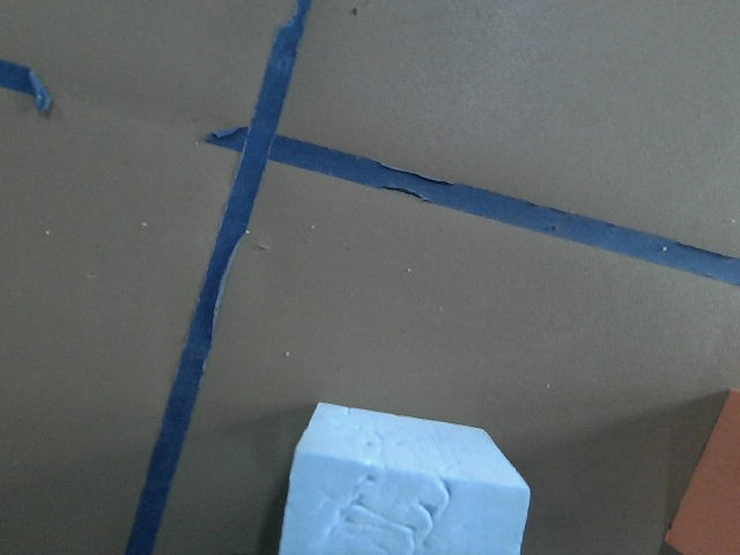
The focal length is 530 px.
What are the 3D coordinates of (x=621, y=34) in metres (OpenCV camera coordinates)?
(0.092, -0.089, 0.195)

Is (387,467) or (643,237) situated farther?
(643,237)

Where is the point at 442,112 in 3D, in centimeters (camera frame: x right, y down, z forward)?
(2.6, -5.9, 19.4)

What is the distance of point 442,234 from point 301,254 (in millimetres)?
51

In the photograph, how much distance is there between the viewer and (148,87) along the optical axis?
0.637ft

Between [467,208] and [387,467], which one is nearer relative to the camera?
[387,467]

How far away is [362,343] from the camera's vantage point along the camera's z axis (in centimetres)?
19.2

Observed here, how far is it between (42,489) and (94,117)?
0.14 m

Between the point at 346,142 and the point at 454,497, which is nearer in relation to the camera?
the point at 454,497

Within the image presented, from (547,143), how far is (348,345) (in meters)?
0.10

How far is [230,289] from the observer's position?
0.19m

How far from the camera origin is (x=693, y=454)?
0.625ft

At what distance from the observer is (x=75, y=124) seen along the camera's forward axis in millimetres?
194

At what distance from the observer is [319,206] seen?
193 millimetres

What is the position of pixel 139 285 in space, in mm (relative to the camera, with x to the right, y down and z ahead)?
(-83, 3, 192)

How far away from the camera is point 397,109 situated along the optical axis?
0.638 ft

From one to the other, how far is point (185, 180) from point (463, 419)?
131 millimetres

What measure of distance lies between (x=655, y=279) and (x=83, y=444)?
0.21 meters

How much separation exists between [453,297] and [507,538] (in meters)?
0.08

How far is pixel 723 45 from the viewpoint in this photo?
0.641ft

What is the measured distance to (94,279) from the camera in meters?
0.19
